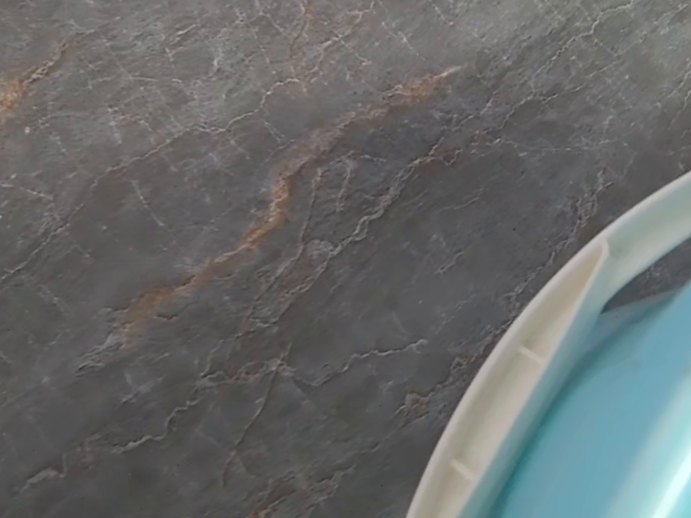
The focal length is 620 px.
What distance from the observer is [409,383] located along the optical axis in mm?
254

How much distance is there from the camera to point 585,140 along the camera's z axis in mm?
276

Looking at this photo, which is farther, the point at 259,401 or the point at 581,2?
the point at 581,2

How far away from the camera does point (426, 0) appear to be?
0.298 m

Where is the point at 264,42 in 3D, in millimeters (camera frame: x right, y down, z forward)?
(-31, -89, 295)

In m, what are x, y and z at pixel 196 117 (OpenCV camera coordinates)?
(-0.058, -0.056, 0.288)

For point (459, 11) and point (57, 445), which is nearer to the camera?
point (57, 445)

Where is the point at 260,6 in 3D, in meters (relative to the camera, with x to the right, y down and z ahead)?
(-0.034, -0.106, 0.300)

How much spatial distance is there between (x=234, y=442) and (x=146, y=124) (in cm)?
12.8

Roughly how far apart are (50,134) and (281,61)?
9.5cm

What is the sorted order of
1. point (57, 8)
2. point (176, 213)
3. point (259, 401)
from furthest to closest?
point (57, 8) → point (176, 213) → point (259, 401)

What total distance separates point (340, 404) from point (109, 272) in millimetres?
101

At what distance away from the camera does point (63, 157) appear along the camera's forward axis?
0.938 feet

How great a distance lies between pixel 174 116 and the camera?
28.8cm

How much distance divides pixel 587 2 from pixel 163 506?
0.278 metres

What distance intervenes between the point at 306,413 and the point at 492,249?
3.91 inches

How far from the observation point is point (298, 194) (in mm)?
277

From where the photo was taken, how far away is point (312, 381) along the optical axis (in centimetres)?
25.7

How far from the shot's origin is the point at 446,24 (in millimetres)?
294

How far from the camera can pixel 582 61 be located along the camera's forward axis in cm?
28.6

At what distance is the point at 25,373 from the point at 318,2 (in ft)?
0.608

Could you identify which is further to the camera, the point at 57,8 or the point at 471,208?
the point at 57,8

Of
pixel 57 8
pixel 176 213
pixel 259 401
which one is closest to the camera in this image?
pixel 259 401
